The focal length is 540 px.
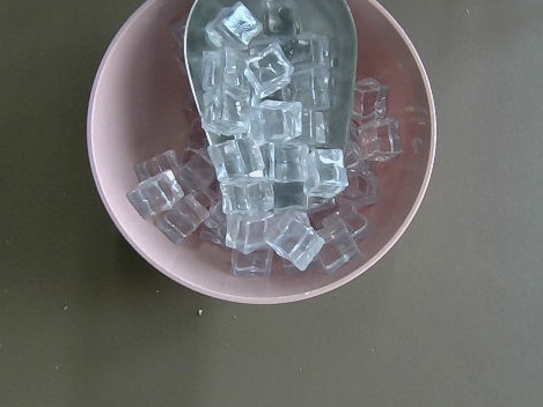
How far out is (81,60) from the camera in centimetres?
40.4

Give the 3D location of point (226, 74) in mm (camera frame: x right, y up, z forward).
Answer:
(-26, 74, 308)

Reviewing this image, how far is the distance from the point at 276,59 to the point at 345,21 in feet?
0.146

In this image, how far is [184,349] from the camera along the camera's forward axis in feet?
1.290

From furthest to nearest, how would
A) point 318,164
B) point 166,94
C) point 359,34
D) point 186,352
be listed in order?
point 186,352 > point 166,94 > point 359,34 > point 318,164

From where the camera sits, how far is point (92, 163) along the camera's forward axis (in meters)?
0.304

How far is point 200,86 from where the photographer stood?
310mm

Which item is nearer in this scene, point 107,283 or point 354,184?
point 354,184

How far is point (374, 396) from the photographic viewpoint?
1.279ft

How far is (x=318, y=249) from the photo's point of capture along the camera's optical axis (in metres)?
0.308

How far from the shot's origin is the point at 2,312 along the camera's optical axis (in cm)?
39.6

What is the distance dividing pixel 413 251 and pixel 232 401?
17.2cm

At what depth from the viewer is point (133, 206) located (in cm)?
33.0

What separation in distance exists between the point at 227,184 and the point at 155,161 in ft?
0.206

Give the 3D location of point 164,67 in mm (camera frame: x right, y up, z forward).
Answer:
(-70, 90, 353)

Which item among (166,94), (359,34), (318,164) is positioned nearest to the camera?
(318,164)

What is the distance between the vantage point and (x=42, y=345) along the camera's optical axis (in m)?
0.395

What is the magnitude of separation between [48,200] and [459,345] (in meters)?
0.320

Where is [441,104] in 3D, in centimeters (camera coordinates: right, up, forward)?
(12.8, 7.5, 39.9)

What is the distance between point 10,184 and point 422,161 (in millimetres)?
294

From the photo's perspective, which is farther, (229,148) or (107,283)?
(107,283)

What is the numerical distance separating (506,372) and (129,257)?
0.949 ft

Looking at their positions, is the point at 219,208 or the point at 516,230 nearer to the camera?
the point at 219,208
